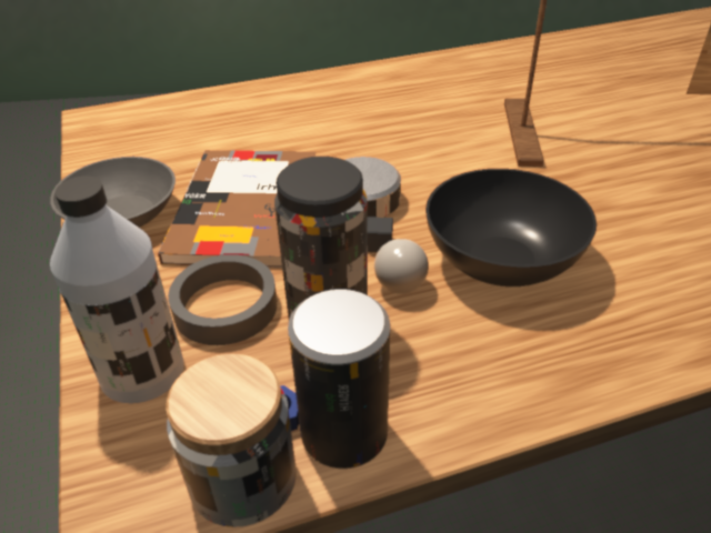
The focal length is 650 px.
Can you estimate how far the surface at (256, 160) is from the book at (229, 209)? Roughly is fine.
10 centimetres
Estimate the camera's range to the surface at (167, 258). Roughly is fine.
65 centimetres
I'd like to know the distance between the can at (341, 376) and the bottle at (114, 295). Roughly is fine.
17 centimetres
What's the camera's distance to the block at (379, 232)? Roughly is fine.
65 centimetres
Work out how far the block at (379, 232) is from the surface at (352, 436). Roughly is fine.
25 centimetres
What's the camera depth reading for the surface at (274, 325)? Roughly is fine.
59 centimetres
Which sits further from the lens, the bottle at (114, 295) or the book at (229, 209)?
The book
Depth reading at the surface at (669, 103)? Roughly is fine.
90 centimetres
